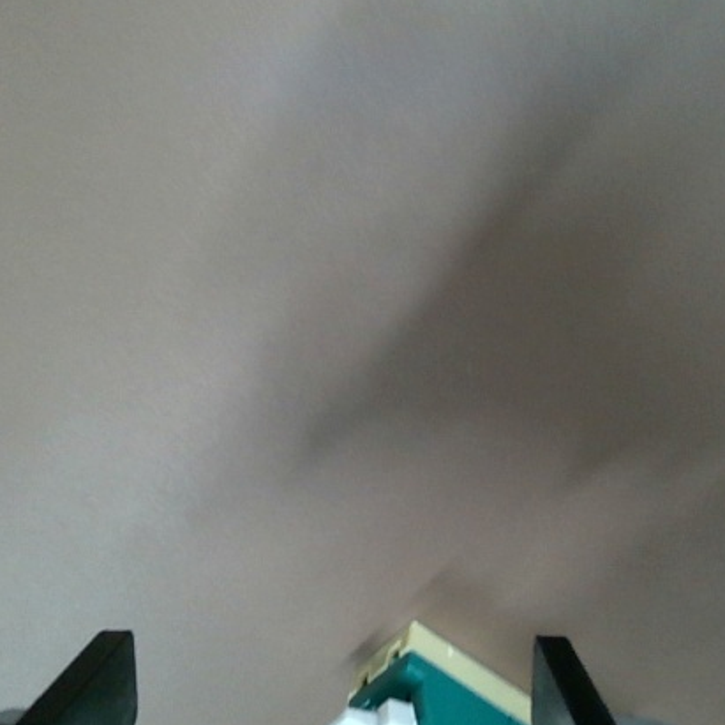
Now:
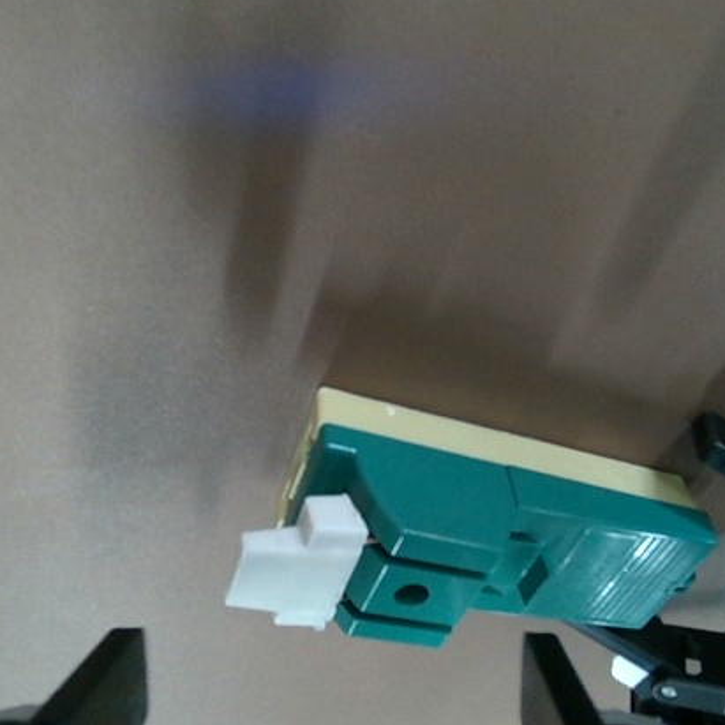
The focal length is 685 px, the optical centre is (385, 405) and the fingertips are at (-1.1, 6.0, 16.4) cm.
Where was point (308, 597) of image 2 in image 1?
out of view
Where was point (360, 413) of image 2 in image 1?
[432, 649]
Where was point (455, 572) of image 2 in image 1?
out of view
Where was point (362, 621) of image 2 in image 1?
out of view
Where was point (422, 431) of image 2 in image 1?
[466, 674]
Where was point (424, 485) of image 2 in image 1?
[456, 714]
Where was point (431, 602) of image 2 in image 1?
out of view
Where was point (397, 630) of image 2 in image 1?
out of view
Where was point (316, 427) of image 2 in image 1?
[403, 649]
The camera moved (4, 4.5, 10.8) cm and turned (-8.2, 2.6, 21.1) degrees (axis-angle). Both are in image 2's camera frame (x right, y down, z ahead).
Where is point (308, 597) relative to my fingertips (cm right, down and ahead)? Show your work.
Same point in image 1: out of view, so can't triangulate
Estimated depth: about 16.0 cm
Right of the camera = (x - centre x) * depth / focal length = (308 - 385) * 16.0 / 685 = -1.8 cm
Down from the camera = (y - centre y) * depth / focal length = (597 - 405) * 16.0 / 685 = 4.5 cm
Offset = (right, down, depth) - fingertips = (-1.8, 4.5, 16.0) - (-1.1, 6.0, 16.4) = (-0.7, -1.5, -0.4) cm
Between the fingers? maybe
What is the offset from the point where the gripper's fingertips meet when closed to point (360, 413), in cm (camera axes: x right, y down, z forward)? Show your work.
Same point in image 1: (432, 649)
Lens distortion: small
With the camera's turn undone = (432, 649) rotated by (8.2, -2.6, -21.1) degrees = (464, 519)
Shift in y = 519 - 413 = 106 px
Pixels from centre = 519 - 405 = 114 px
Depth = (focal length * move down - pixels from centre * move ahead) / shift = (685 * 4.5 - 114 * 10.8) / 106 = (3082.5 - 1231.2) / 106 = 1851.3 / 106 = 17.5 cm
Right of the camera = (x - centre x) * depth / focal length = (360 - 385) * 17.5 / 685 = -0.6 cm
Down from the camera = (y - centre y) * depth / focal length = (413 - 405) * 17.5 / 685 = 0.2 cm
Offset = (right, down, depth) - fingertips = (-0.6, 0.2, 17.5) - (-1.1, 6.0, 16.4) = (0.5, -5.8, 1.1) cm
Between the fingers? no
